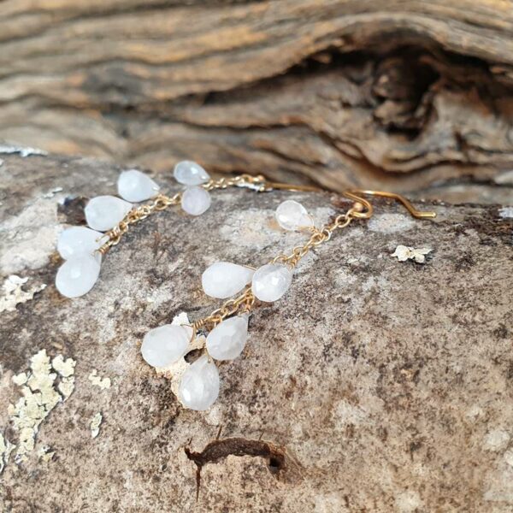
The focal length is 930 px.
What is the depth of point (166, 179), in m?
0.20
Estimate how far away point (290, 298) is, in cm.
15.6
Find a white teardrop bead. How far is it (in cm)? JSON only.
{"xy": [199, 385], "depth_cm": 14.7}
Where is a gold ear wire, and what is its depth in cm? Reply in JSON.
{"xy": [368, 209], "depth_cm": 17.3}
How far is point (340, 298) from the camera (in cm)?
15.2
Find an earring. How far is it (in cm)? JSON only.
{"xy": [241, 305], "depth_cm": 16.0}
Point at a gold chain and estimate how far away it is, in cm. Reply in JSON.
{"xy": [174, 200], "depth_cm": 18.3}
